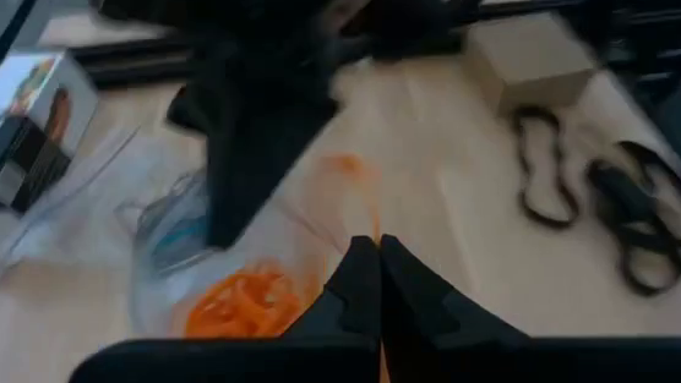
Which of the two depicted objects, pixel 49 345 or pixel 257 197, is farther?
pixel 49 345

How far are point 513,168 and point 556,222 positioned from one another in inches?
2.73

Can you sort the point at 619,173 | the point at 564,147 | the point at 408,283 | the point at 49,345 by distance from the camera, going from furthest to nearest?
the point at 564,147, the point at 619,173, the point at 49,345, the point at 408,283

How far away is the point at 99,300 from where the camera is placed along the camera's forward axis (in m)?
0.344

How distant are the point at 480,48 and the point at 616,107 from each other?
0.548ft

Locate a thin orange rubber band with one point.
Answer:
(372, 211)

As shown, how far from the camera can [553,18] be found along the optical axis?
1.464 ft

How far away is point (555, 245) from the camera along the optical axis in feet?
1.143

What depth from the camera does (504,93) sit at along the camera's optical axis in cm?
40.7

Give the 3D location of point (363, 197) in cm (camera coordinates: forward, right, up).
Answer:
(38.7, 2.2, -0.6)

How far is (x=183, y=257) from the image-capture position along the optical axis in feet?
1.155

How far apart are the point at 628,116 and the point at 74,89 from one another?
61.2 cm

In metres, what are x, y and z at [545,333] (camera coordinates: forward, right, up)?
(0.309, 0.161, -0.112)

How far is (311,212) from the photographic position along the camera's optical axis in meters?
0.381

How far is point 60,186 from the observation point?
1.179ft

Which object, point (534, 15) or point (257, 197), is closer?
point (257, 197)

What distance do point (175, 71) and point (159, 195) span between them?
19.1cm

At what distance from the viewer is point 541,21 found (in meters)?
0.444
